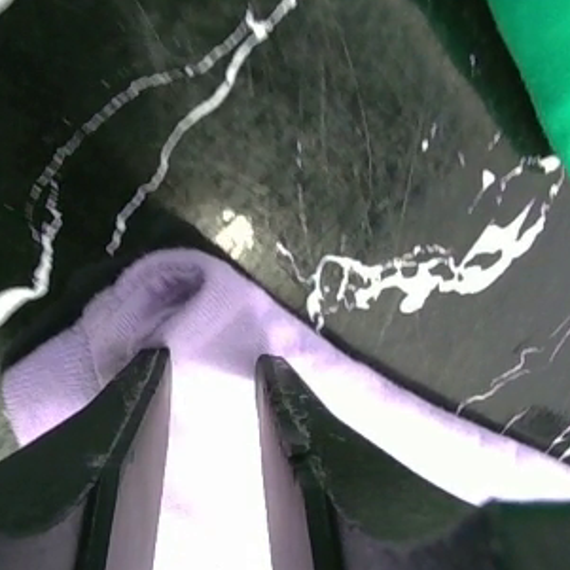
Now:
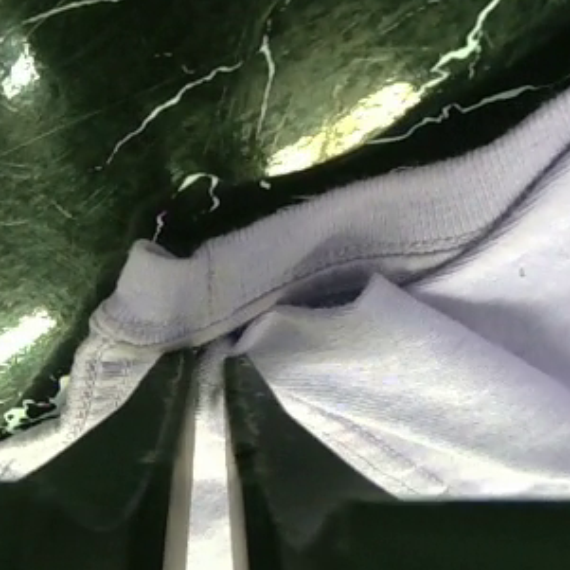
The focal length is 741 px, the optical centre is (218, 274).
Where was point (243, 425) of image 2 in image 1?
on the gripper
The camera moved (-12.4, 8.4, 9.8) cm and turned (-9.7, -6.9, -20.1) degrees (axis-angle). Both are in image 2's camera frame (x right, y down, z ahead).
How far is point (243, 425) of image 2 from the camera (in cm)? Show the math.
Same point in image 1: it moves with the camera, so can't triangulate
Estimated depth ≈ 10.2 cm
